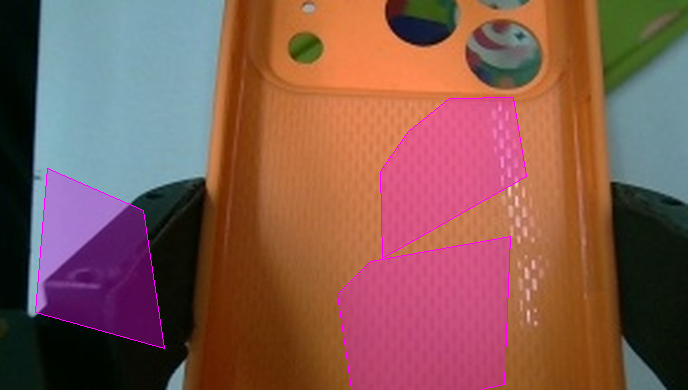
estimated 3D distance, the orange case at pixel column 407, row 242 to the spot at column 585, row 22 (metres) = 0.052
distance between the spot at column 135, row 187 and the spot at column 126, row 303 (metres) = 0.117
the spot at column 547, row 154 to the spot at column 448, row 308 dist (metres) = 0.034
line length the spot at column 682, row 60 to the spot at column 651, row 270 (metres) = 0.119
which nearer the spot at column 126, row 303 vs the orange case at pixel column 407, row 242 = spot at column 126, row 303
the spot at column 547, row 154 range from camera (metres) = 0.094
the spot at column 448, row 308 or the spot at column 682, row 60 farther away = spot at column 682, row 60
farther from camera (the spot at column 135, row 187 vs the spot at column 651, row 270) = spot at column 135, row 187
